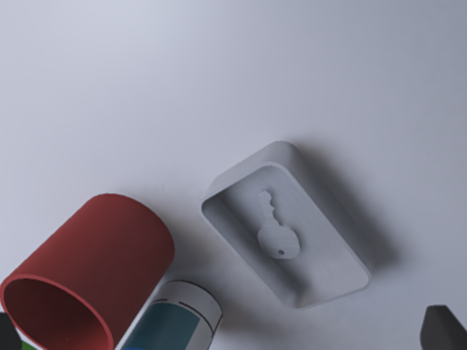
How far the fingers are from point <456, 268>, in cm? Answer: 19.3 cm
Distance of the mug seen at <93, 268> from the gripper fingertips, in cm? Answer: 16.8 cm
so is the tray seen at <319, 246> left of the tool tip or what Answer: No
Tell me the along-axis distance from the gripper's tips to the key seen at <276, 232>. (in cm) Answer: 13.7 cm
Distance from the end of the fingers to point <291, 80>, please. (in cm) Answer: 14.6 cm
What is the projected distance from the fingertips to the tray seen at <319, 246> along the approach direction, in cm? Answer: 13.3 cm
